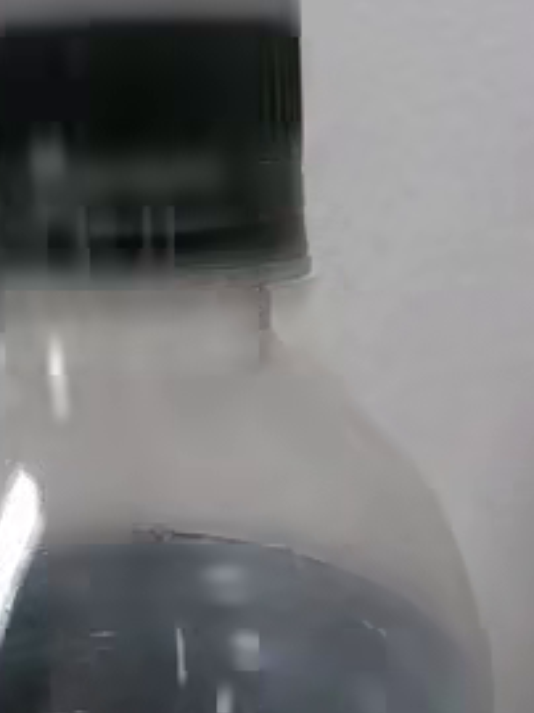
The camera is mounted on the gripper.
Distance of the spot at <400, 199> from the lens?
(A) 16.2 centimetres (B) 34.0 centimetres (C) 7.7 centimetres
Answer: A
Is distance camera to the spot at <500, 59> smaller than 9 centimetres?
(A) No (B) Yes
Answer: A
How far away does the spot at <493, 495> sit from the point where this was shot?
(A) 3.8 centimetres (B) 16.9 centimetres (C) 8.0 centimetres
Answer: B
Roughly how far is the spot at <503, 215> from the spot at <493, 495> in the actual scene?
(A) 8.0 centimetres (B) 14.5 centimetres (C) 4.4 centimetres (D) 2.5 centimetres
Answer: C
